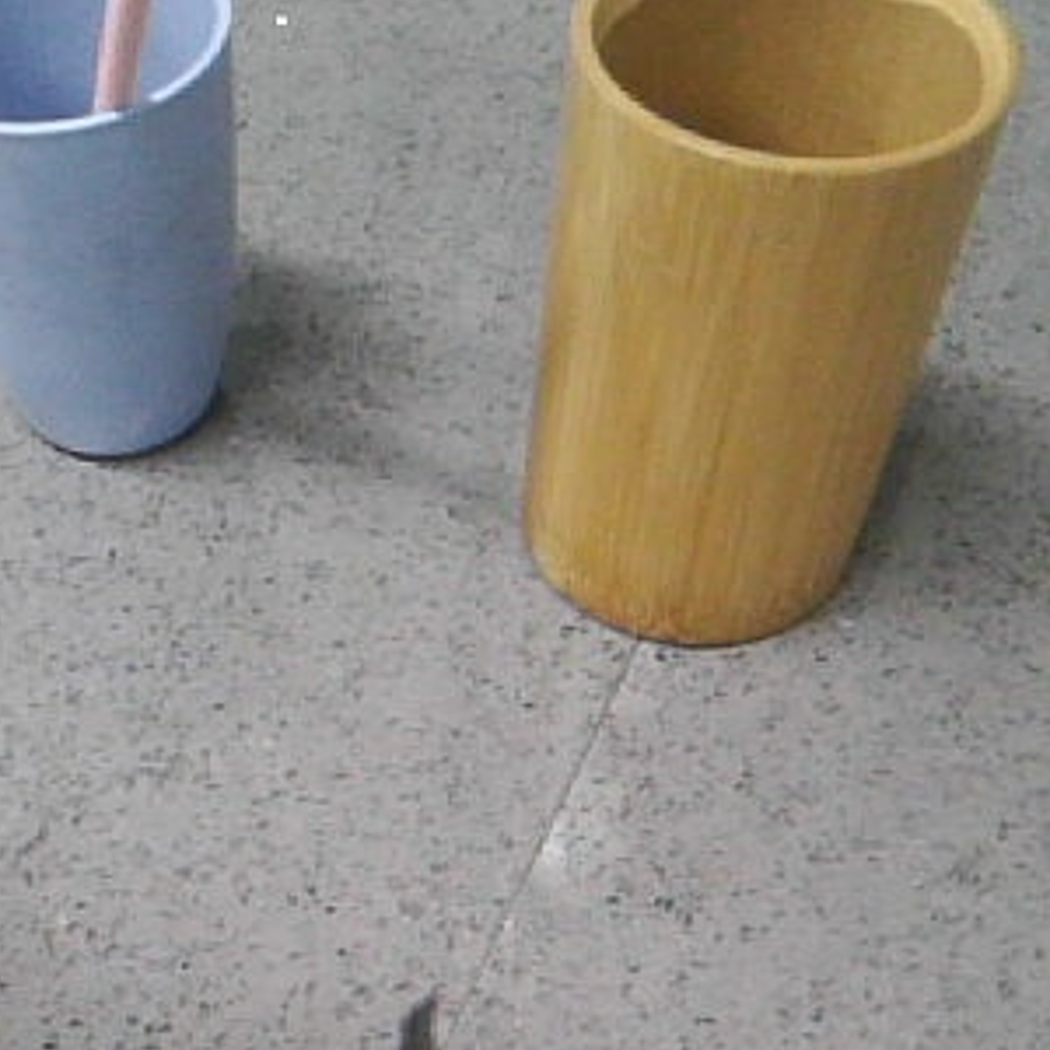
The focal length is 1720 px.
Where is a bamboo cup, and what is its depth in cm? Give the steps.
Position in the image: (789, 106)
Opposite edges: (551, 270), (934, 307)
Size in pixels = sqrt((934 - 551)^2 + (307 - 270)^2) = 385 px
Actual size: about 7.4 cm
Distance from the camera = focal length * actual size / size in pixels = 1720 * 7.4 / 385 = 33.1 cm
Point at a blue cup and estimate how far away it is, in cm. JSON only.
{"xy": [78, 229], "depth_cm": 36.7}
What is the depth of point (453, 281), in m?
0.479
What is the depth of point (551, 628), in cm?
40.7
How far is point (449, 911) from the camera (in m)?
0.363
